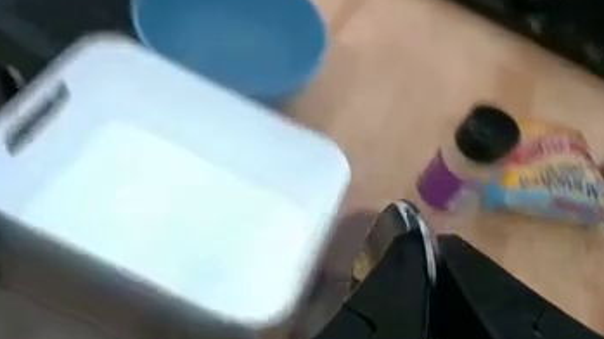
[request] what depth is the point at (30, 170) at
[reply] ~0.376 m
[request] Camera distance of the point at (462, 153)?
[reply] ~0.397 m
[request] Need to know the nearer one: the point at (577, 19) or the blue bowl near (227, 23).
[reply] the point at (577, 19)
